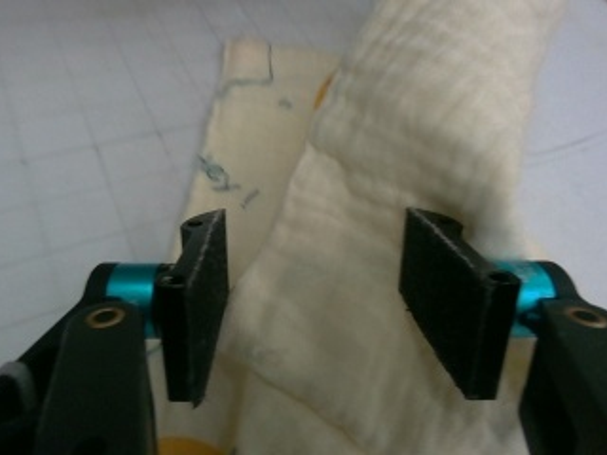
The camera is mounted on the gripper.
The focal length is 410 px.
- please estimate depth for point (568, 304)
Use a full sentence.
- In camera coordinates, point (568, 304) has a depth of 0.074 metres.
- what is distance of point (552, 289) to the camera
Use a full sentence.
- From the viewpoint of this photo, point (552, 289) is 0.079 metres away.
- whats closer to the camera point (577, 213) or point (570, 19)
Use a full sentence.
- Weighing point (577, 213) against point (570, 19) for camera distance, the nearer is point (577, 213).
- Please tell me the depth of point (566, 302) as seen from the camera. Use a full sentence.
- The estimated depth of point (566, 302) from the camera is 0.075 metres.
